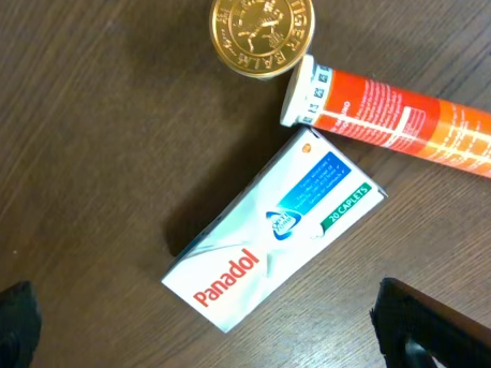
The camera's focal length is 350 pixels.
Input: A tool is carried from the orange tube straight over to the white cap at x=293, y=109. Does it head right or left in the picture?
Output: left
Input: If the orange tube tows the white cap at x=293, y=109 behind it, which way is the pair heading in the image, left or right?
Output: right
